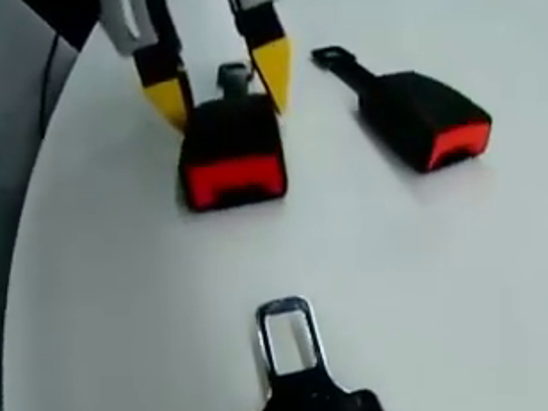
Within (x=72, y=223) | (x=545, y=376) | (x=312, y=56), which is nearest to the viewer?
(x=545, y=376)

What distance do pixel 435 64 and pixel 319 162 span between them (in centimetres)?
16.4

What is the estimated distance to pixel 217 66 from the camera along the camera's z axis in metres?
0.301

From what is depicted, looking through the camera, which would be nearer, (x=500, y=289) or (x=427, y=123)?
(x=500, y=289)

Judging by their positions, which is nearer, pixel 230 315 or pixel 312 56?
pixel 230 315

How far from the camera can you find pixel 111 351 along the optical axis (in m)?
0.146

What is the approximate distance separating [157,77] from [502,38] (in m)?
0.363

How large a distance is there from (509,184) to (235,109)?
16.0cm

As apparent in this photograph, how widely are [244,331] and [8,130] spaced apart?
292mm

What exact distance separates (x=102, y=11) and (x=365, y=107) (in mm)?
164

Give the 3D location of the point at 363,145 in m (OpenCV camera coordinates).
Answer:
(0.051, -0.037, 0.215)

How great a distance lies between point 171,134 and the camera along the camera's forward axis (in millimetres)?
242

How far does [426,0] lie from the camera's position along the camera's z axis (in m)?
0.412

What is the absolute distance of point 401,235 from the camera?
0.557 ft

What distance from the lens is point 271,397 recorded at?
0.377ft

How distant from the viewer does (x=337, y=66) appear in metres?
0.272

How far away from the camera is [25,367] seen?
14.4cm

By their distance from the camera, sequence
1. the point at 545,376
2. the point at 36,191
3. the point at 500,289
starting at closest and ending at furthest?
the point at 545,376 → the point at 500,289 → the point at 36,191

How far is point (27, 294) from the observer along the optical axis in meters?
0.173

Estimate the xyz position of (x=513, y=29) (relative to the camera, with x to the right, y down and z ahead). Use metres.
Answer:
(0.280, -0.240, 0.364)

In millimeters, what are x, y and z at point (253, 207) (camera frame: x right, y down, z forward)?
(-10, 1, 190)

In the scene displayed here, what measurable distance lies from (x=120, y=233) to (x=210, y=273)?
6.1 centimetres

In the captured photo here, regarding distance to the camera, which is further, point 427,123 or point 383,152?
point 383,152
